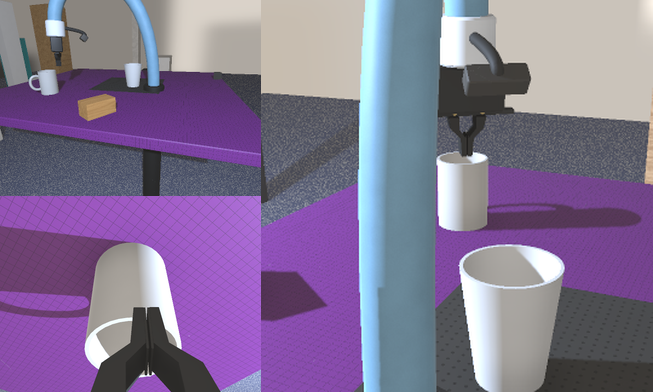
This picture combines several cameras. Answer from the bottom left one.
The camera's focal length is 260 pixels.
The segment joining the mug at x=123, y=291 and the surface at x=17, y=301 has a length of 147 mm.
Looking through the camera, the mug at x=123, y=291 is about 182 mm away.
From the lens, the surface at x=235, y=271 is about 255 mm away.
Of the pair the surface at x=123, y=212 and the surface at x=247, y=297, the one farther out is the surface at x=247, y=297.
Along the camera's viewing axis, the surface at x=17, y=301 is 274 mm out.
